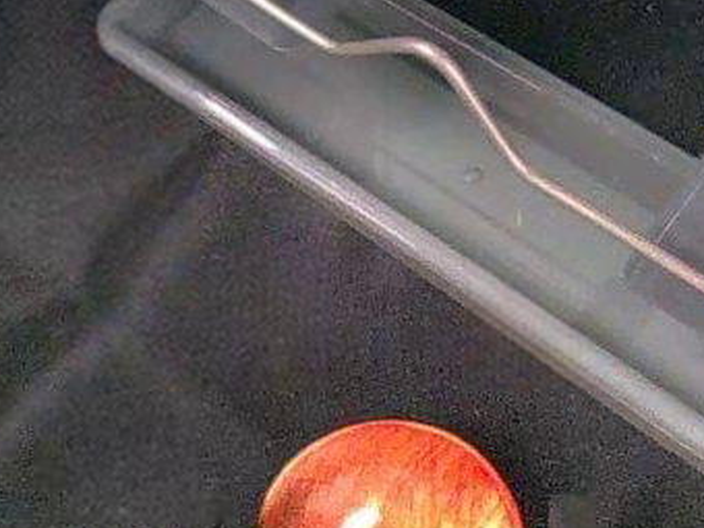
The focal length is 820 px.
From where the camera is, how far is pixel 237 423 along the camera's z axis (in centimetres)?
21.2

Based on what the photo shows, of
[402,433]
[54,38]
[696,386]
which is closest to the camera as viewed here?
[402,433]

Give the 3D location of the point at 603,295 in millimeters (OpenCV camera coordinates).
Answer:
(66, 8, 216)

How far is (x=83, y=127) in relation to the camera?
9.58 inches

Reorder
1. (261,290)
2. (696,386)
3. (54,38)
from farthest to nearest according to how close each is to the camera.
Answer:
(54,38) > (261,290) > (696,386)

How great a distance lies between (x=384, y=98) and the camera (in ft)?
0.782

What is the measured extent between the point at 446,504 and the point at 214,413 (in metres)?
0.066

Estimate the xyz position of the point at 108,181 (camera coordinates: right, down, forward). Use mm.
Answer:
(-72, -24, 237)

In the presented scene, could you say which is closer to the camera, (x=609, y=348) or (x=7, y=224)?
(x=609, y=348)

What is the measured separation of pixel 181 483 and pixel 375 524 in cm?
5.4

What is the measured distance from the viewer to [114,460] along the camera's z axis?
0.209m

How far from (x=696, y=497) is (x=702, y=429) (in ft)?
0.072

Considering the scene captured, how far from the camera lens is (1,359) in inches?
8.58

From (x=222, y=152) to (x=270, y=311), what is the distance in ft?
0.170

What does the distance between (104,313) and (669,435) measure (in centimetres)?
14.9

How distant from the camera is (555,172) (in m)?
0.228

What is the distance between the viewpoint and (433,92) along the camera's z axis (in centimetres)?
23.9

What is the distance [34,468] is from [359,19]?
0.156 meters

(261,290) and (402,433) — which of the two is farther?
(261,290)

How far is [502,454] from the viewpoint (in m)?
0.210

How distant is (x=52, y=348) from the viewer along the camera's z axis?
219mm

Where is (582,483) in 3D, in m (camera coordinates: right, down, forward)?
(0.057, 0.054, 0.207)
